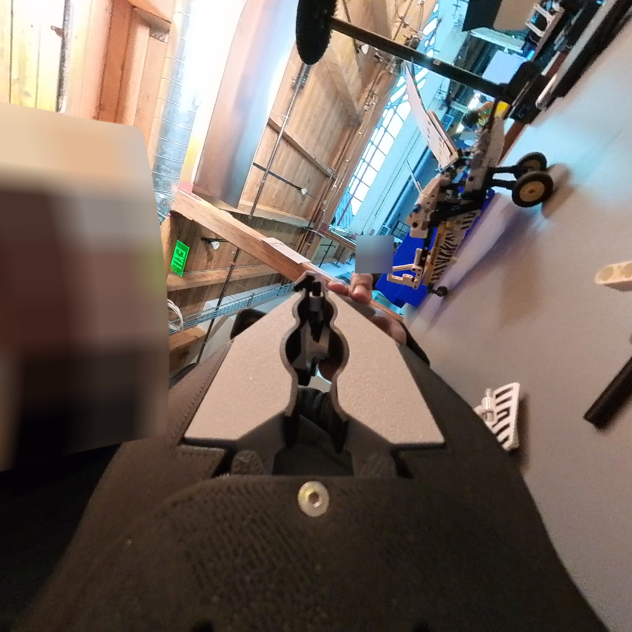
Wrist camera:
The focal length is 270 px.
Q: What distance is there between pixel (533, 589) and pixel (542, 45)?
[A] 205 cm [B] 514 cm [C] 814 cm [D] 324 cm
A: D
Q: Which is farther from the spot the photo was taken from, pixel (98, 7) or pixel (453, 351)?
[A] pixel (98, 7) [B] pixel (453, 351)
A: A
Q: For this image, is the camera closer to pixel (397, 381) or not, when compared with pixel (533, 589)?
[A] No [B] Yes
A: A
